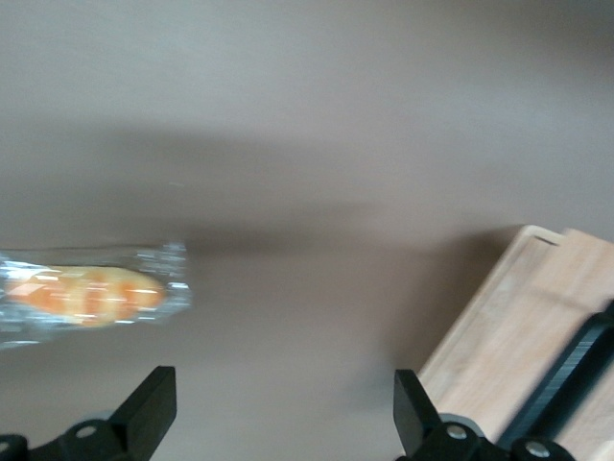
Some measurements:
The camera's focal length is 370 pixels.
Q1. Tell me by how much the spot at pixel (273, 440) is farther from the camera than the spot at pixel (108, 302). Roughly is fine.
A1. The distance from the camera to the spot at pixel (273, 440) exceeds that to the spot at pixel (108, 302) by 7 inches.

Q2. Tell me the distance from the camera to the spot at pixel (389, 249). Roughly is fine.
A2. From where the picture was taken, the spot at pixel (389, 249) is about 21 inches away.

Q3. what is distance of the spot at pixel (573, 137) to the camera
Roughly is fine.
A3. Along the camera's viewing axis, the spot at pixel (573, 137) is 22 inches out.

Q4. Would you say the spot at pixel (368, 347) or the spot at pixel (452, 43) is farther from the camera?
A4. In terms of distance to the camera, between the spot at pixel (368, 347) and the spot at pixel (452, 43) the larger belongs to the spot at pixel (368, 347).

